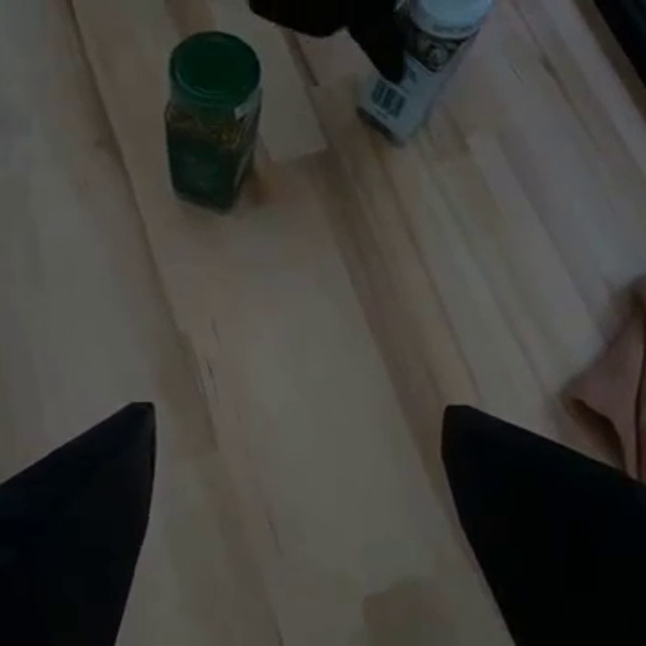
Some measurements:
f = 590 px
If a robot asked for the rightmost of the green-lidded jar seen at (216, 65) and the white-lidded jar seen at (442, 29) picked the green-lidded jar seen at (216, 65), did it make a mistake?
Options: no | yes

yes

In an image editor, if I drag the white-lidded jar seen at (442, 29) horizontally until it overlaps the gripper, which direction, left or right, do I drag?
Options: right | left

left

